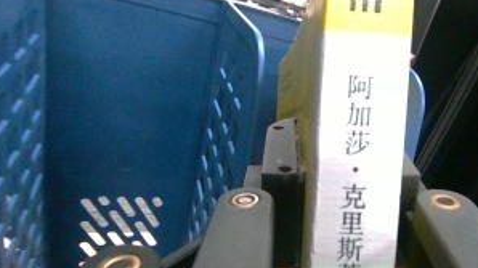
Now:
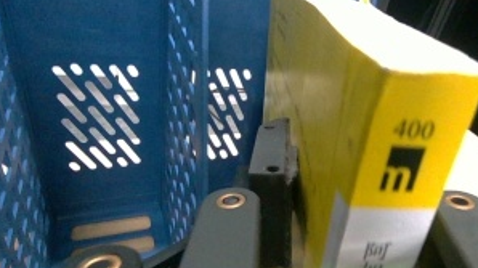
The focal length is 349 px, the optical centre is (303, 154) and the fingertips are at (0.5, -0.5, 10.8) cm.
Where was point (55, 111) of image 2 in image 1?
[75, 236]
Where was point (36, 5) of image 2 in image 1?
[77, 152]
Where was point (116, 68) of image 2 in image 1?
[141, 199]
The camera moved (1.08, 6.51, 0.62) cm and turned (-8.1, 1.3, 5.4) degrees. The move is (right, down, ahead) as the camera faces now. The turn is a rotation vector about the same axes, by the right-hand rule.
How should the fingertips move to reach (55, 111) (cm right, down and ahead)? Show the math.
Same point in image 1: (75, 236)
Lens distortion: small
Without the rotation = (75, 236) rotated by (8.1, -1.3, -5.4) degrees = (76, 207)
Shift in y = 207 - 111 = 96 px
Pixels from centre = 207 - 154 = 53 px
Depth = (focal length × move down - pixels from centre × move ahead) / shift = (349 × 6.51 - 53 × 0.62) / 96 = (2271.99 - 32.86) / 96 = 2239.13 / 96 = 23.3 cm
Right of the camera = (x - centre x) × depth / focal length = (55 - 303) × 23.3 / 349 = -16.6 cm
Down from the camera = (y - centre y) × depth / focal length = (111 - 154) × 23.3 / 349 = -2.9 cm
From the fingertips = (right, down, depth) - fingertips = (-16.6, -2.9, 23.3) - (0.5, -0.5, 10.8) = (-17.1, -2.4, 12.5) cm
Between the fingers? no
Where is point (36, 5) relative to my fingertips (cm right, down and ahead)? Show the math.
Same point in image 1: (77, 152)
Lens distortion: small
Without the rotation = (77, 152) rotated by (8.1, -1.3, -5.4) degrees = (63, 124)
Shift in y = 124 - 5 = 119 px
Pixels from centre = 124 - 154 = -30 px
Depth = (focal length × move down - pixels from centre × move ahead) / shift = (349 × 6.51 - (-30) × 0.62) / 119 = (2271.99 - (-18.6)) / 119 = 2290.59 / 119 = 19.2 cm
Right of the camera ≈ -14.9 cm
Down from the camera ≈ -8.3 cm
From the fingertips = (right, down, depth) - fingertips = (-14.9, -8.3, 19.2) - (0.5, -0.5, 10.8) = (-15.4, -7.8, 8.4) cm
Between the fingers? no
